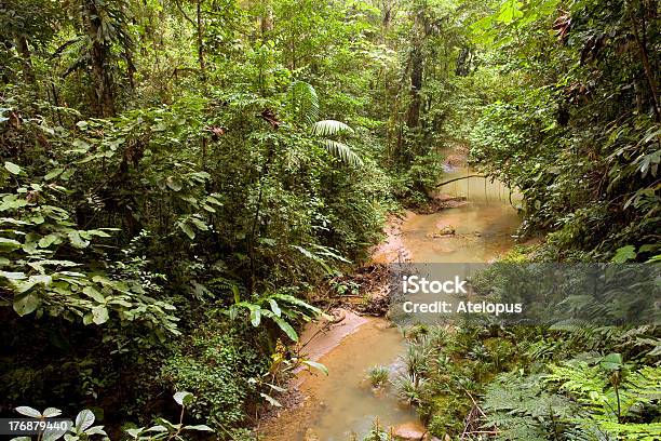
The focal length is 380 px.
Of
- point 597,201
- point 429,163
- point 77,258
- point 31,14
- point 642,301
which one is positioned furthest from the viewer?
point 429,163

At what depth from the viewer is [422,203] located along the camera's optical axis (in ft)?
41.3

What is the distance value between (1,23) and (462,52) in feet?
54.3

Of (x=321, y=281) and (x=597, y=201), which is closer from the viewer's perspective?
(x=597, y=201)

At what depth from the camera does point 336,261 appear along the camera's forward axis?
752cm

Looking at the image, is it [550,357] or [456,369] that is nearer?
[550,357]

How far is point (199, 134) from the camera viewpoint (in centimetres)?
466

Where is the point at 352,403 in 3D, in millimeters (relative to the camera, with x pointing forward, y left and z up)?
(4402, -254, -2104)

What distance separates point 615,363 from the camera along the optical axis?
1.97 meters

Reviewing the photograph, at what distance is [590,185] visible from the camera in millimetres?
4078

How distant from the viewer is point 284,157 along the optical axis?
5180mm

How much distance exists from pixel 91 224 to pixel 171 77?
10.4ft

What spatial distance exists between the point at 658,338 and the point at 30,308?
3857 mm

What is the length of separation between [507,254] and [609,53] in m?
4.50

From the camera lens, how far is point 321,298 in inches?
256

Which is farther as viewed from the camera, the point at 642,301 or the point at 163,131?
the point at 163,131

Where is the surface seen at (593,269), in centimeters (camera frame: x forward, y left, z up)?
(362, -248, -46)

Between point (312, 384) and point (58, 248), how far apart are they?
3150 mm

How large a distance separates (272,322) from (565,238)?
12.0ft

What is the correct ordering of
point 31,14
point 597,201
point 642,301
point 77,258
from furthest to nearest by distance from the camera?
point 31,14, point 597,201, point 77,258, point 642,301

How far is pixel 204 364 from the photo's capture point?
3727mm

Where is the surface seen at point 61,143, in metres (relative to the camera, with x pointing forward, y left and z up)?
(3.83, 2.70, 0.77)

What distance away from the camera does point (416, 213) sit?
12.1 m
